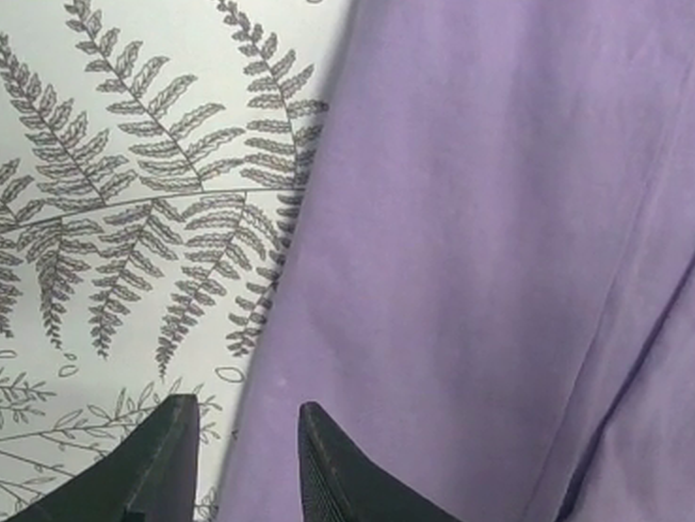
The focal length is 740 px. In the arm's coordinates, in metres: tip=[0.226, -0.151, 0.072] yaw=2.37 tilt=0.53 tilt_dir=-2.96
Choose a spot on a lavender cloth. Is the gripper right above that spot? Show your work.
Lavender cloth: at (584, 40)
Going straight down, the gripper lands at: (174, 301)
Error right in the image ≈ 0.115 m
Error up in the image ≈ 0.065 m
Image right, in the arm's axes = (cos(yaw), sin(yaw)) = (cos(2.37), sin(2.37)) = (-0.717, 0.697)
Image up, in the arm's axes = (-sin(yaw), cos(yaw)) = (-0.697, -0.717)
Move = error right × image right + error up × image up = 0.115 × (-0.717, 0.697) + 0.065 × (-0.697, -0.717) = (-0.128, 0.034) m
Goal = tip + move = (0.226, -0.151) + (-0.128, 0.034) = (0.098, -0.117) m
Distance to move = √((-0.128)² + 0.034²) = 0.132 m
Lined up (within 0.02 m)? 0.132 ≥ 0.02, so no
